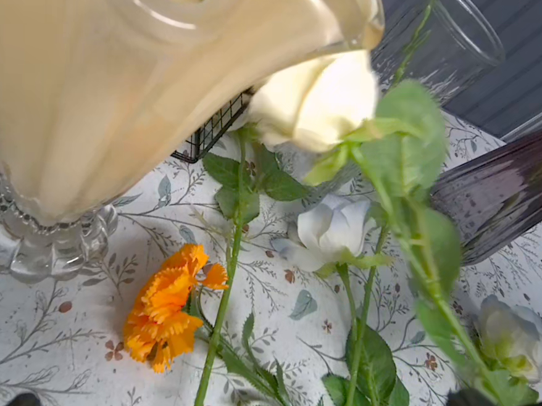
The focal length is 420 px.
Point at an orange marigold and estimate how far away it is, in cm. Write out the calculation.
Pixel: (169, 304)
Edge pixels: (142, 289), (202, 321)
Size in pixels = √((202 − 142)² + (321 − 289)²) = 68 px
Real size ≈ 3.9 cm
Depth = focal length × real size / size in pixels = 420 × 3.9 / 68 = 24.1 cm
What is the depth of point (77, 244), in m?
0.253
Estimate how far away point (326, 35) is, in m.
0.119
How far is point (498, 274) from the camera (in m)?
0.530
